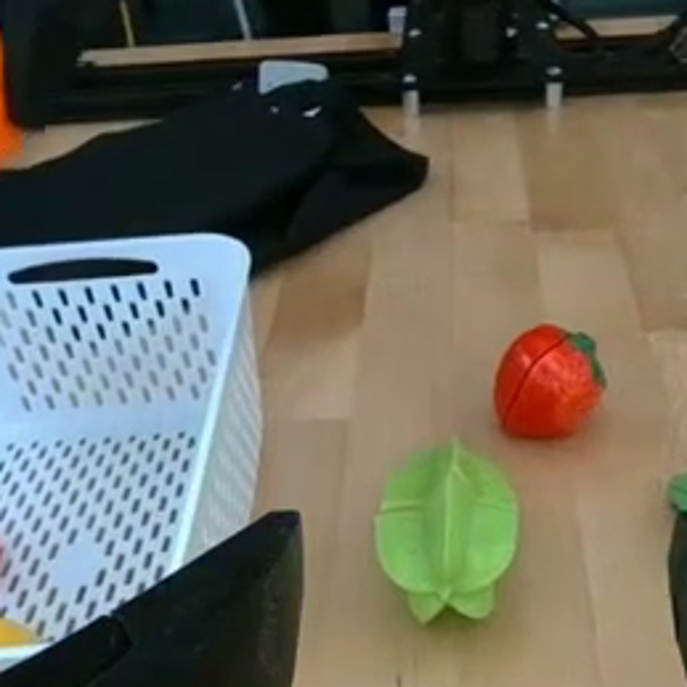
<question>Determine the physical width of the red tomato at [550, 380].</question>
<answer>~1.7 inches.</answer>
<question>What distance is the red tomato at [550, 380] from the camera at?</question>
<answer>~13.6 inches.</answer>
